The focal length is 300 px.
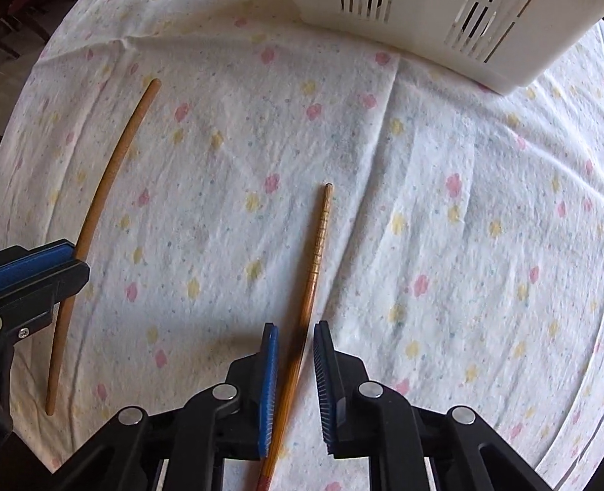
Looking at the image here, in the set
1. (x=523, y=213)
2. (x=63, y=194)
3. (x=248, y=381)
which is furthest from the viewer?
(x=63, y=194)

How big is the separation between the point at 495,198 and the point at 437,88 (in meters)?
0.063

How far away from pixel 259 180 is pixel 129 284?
8.6cm

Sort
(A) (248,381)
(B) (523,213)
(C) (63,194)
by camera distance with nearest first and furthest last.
(A) (248,381) → (B) (523,213) → (C) (63,194)

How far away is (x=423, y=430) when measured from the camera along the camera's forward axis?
65 millimetres

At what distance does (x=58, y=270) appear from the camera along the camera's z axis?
0.088 m

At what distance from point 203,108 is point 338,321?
125 mm

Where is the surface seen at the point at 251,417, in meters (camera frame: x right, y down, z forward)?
(-0.013, 0.044, 0.069)

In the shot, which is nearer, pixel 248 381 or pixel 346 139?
pixel 248 381

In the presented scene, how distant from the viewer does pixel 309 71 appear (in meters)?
0.139

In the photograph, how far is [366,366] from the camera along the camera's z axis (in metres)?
0.129

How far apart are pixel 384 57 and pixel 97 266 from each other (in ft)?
0.634

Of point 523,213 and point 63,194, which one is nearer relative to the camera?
point 523,213

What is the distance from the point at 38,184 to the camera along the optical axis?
0.492ft

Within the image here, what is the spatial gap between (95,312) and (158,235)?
6.2cm

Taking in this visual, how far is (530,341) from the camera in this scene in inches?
4.81

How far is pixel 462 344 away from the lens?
126 mm

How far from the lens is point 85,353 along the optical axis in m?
0.139

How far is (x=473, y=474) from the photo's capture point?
0.141ft

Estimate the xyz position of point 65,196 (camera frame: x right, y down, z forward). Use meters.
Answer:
(-0.147, -0.033, 0.147)

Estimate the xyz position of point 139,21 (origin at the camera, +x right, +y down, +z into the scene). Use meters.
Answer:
(-0.114, -0.165, 0.152)

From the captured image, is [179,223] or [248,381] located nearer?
[248,381]

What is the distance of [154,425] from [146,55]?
0.655ft
